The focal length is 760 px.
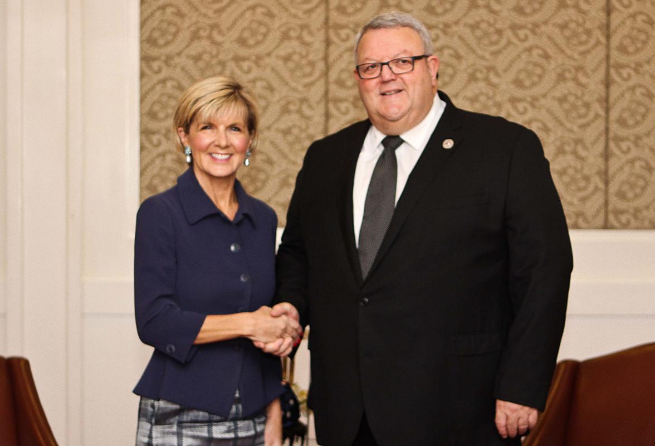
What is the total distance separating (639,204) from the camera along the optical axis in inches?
150

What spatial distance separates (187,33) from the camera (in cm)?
381

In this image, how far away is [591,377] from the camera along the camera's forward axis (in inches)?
88.3

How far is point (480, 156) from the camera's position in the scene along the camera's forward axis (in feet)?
7.07

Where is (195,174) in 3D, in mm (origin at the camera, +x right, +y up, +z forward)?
(-376, 139, 2174)

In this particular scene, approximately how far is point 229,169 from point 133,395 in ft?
6.71

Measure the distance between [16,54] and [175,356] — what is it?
234 centimetres

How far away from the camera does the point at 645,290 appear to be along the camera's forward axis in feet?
12.1

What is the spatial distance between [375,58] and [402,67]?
0.28ft

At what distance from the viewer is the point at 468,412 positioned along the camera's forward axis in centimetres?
208

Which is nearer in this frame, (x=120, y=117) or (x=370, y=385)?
(x=370, y=385)

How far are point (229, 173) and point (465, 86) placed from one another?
198 cm

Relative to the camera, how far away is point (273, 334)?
2.08 m

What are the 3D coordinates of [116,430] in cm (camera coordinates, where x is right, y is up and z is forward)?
(-104, -102, 375)

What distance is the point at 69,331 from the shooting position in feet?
12.3

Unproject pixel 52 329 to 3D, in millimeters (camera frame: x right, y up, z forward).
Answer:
(-1339, -517, 3725)

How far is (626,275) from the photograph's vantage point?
12.3ft

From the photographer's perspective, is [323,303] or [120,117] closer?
[323,303]

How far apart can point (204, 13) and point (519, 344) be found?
251cm

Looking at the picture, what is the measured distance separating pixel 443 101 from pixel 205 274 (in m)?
0.91

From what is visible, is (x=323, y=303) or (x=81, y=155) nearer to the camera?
(x=323, y=303)
